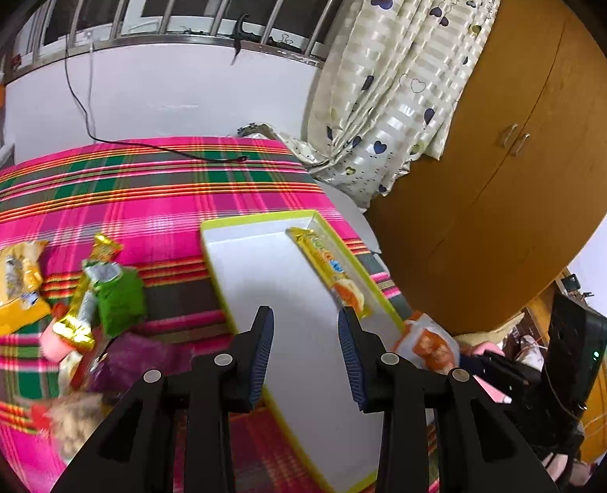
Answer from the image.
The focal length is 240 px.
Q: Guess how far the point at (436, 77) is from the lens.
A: Roughly 547mm from the viewpoint.
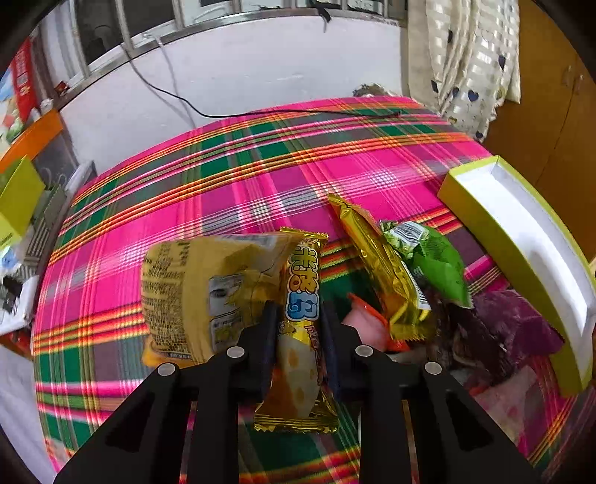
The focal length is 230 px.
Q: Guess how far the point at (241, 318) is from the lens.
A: Roughly 111mm from the viewpoint.
